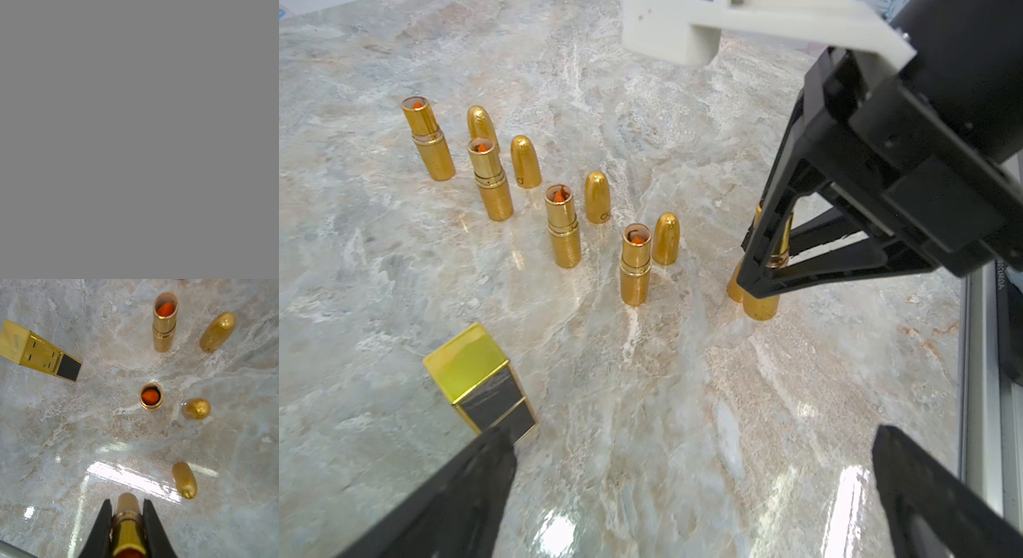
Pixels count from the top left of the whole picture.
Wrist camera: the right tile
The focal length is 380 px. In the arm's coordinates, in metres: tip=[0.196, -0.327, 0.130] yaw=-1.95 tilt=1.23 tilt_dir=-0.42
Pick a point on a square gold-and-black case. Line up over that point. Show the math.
Square gold-and-black case: pixel (479, 378)
Going straight down, the gripper lands at: (663, 521)
Error right in the image ≈ -0.076 m
Error up in the image ≈ 0.030 m
Image right, in the arm's axes = (cos(yaw), sin(yaw)) = (cos(-1.95), sin(-1.95)) = (-0.370, -0.929)
Image up, in the arm's axes = (-sin(yaw), cos(yaw)) = (0.929, -0.370)
Move = error right * image right + error up * image up = -0.076 * (-0.370, -0.929) + 0.030 * (0.929, -0.370) = (0.056, 0.060) m
Goal = tip + move = (0.196, -0.327) + (0.056, 0.060) = (0.252, -0.267) m
Length of the move = sqrt(0.056^2 + 0.060^2) = 0.082 m
Lined up before the move (within 0.02 m)? 0.082 >= 0.02, so no
